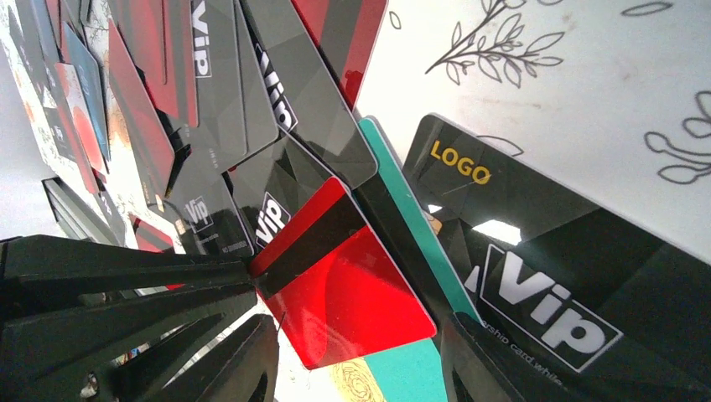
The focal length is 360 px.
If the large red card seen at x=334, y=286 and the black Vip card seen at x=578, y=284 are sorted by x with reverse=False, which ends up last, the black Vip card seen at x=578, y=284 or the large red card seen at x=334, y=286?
the black Vip card

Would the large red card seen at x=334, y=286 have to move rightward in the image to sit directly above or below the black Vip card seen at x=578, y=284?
yes

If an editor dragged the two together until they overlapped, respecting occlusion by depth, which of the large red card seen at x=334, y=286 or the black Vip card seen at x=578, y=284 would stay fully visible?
the black Vip card

